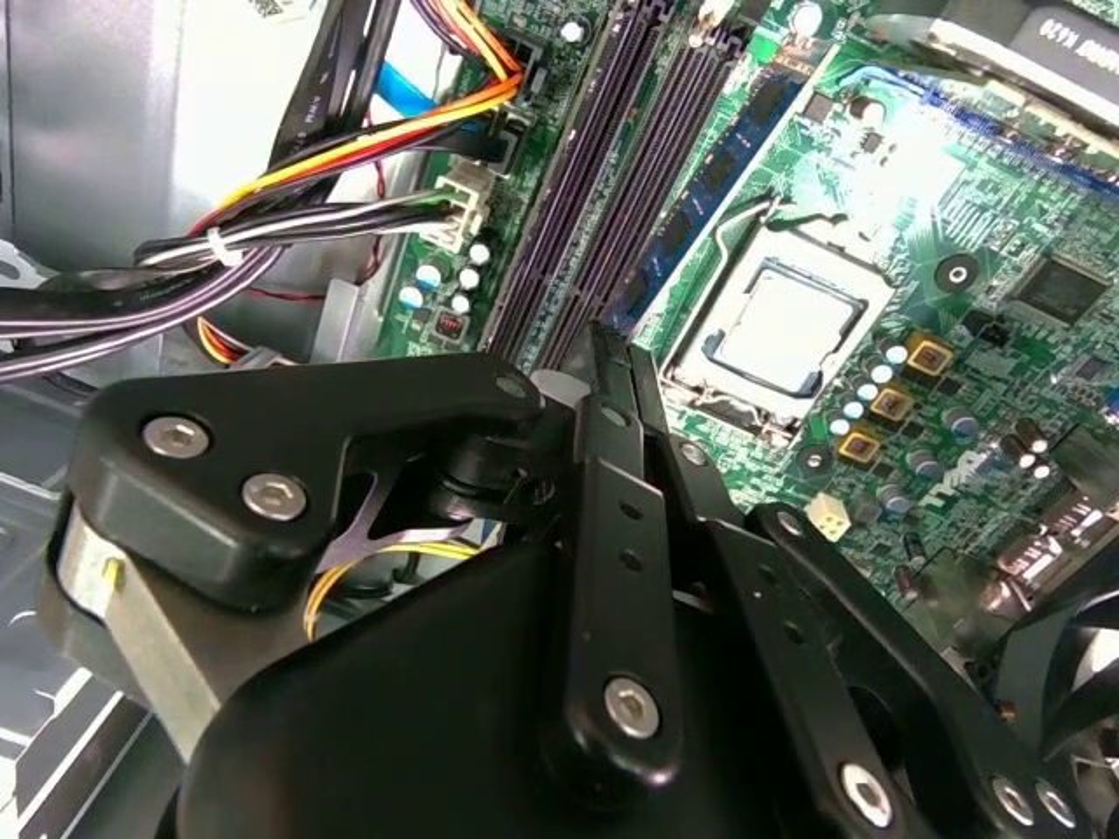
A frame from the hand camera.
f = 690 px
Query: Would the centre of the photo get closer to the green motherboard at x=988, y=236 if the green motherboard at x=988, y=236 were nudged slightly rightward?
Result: no
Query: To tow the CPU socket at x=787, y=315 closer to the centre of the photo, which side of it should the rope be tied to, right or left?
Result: left
